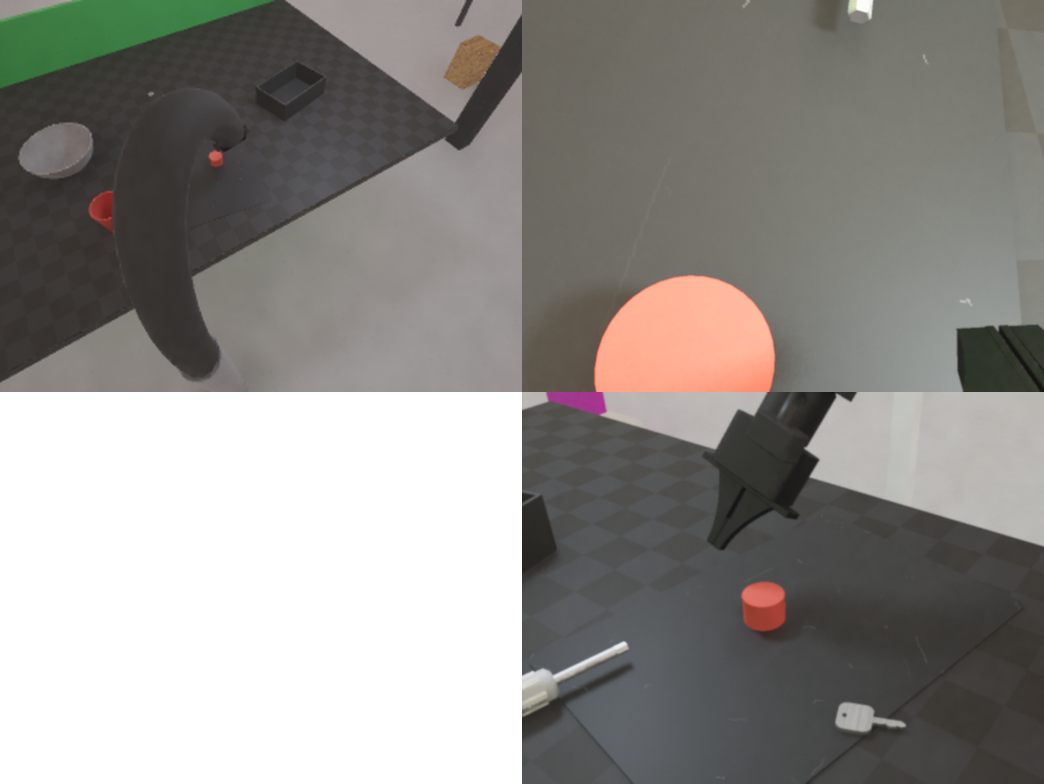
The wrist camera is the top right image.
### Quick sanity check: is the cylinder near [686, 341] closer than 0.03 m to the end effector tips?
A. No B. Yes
A

